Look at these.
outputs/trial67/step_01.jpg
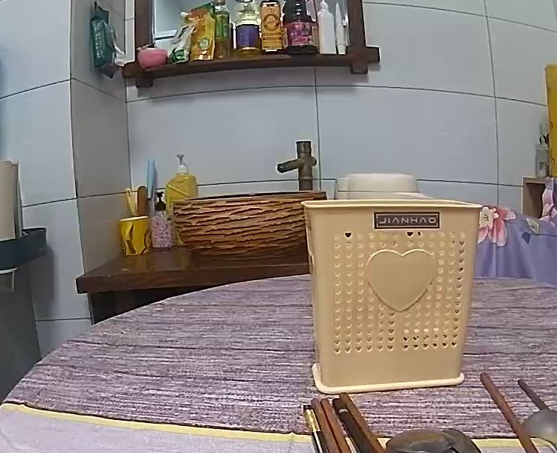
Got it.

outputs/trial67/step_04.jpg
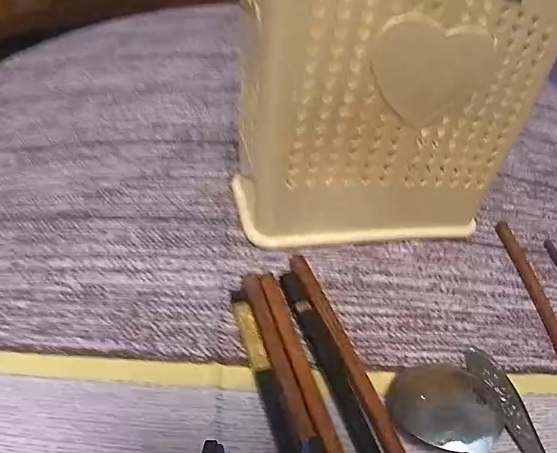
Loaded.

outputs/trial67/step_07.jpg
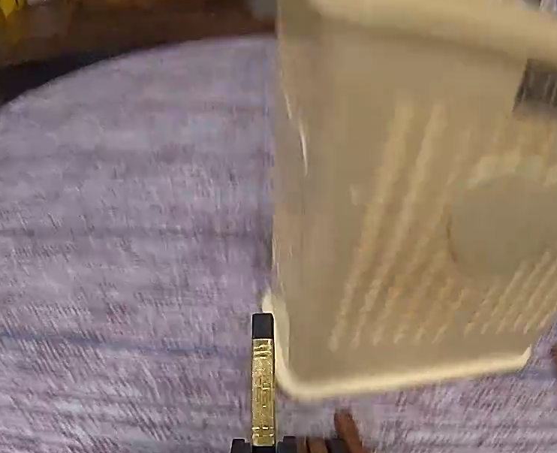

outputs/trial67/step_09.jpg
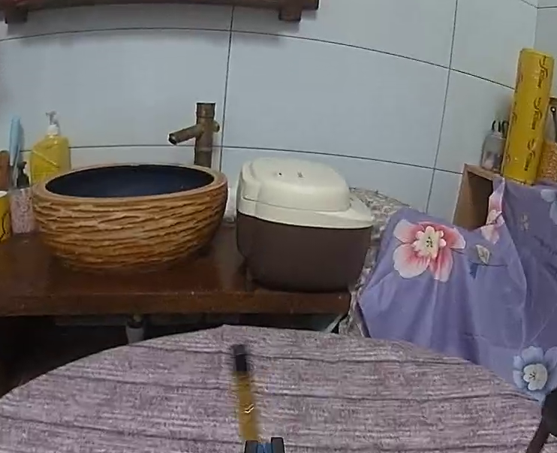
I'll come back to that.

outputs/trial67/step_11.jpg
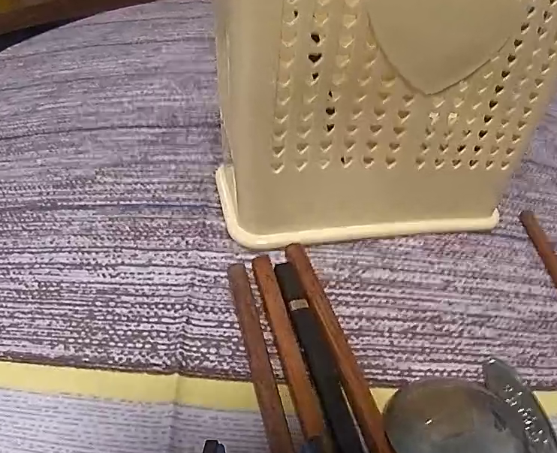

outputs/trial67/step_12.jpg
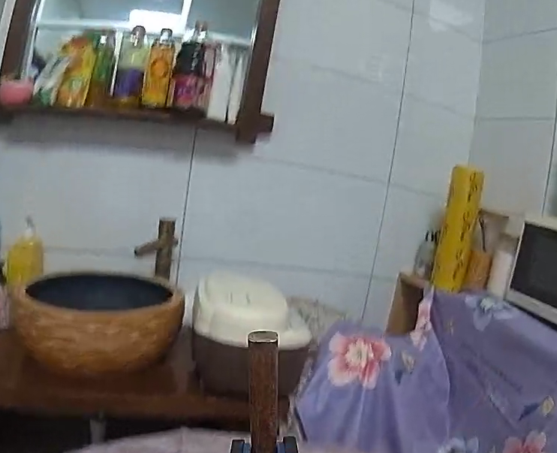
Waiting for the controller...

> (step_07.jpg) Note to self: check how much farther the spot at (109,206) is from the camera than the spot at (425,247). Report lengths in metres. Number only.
0.15
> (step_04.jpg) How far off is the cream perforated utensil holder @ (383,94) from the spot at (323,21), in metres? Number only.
0.04
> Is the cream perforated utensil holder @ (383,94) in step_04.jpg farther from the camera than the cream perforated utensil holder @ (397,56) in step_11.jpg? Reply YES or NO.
YES
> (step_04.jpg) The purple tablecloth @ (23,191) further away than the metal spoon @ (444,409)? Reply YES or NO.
YES
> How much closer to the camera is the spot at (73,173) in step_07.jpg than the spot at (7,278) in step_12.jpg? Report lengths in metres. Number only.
0.74
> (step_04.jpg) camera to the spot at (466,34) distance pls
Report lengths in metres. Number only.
0.16
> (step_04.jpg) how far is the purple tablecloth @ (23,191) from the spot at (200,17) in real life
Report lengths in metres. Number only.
0.37
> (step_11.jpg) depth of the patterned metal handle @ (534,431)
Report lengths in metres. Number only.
0.13
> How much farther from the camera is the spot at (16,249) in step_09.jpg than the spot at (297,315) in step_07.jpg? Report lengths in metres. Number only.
0.71
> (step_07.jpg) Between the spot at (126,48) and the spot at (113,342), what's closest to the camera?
spot at (113,342)
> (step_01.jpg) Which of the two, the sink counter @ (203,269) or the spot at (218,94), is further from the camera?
spot at (218,94)
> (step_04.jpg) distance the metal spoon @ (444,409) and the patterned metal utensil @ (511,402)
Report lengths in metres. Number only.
0.04
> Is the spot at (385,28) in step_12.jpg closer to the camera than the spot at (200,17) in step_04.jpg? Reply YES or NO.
NO
